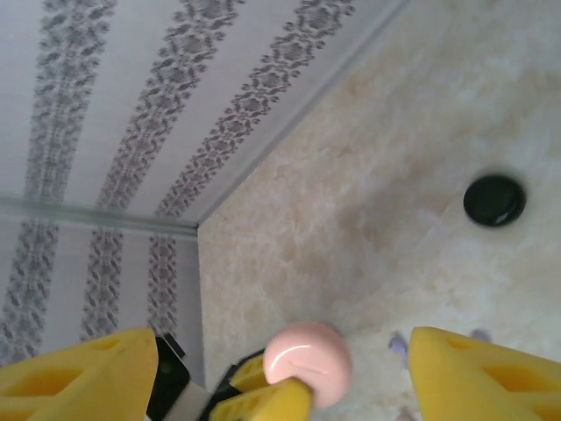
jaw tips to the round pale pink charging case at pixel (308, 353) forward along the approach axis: 0.061 metres
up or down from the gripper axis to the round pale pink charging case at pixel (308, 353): down
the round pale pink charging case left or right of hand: right
